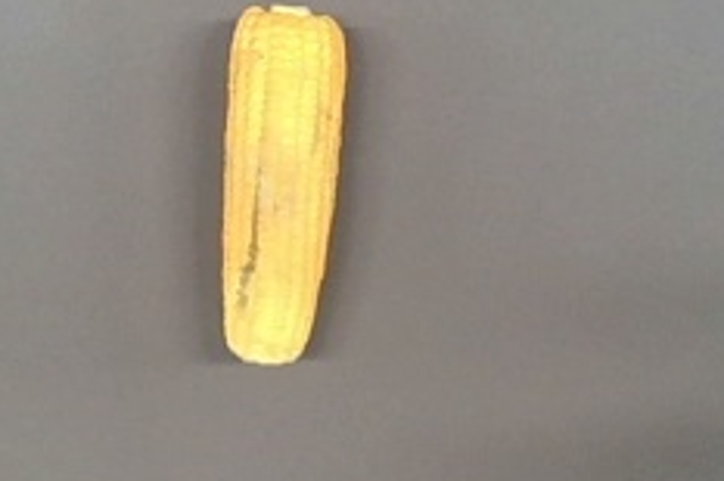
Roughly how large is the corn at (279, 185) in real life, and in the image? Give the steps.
Real size ≈ 15.4 cm
Opposite edges: (267, 362), (292, 7)
Size in pixels = √((292 − 267)² + (362 − 7)²) = 356 px
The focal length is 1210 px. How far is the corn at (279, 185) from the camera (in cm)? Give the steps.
Distance = focal length × real size / size in pixels = 1210 × 15.4 / 356 = 52.3 cm
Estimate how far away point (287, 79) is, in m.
0.498
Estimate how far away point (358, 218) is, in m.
0.555
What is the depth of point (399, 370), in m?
0.568
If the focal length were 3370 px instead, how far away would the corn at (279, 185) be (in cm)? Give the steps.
Distance = focal length × real size / size in pixels = 3370 × 15.4 / 356 = 145.8 cm
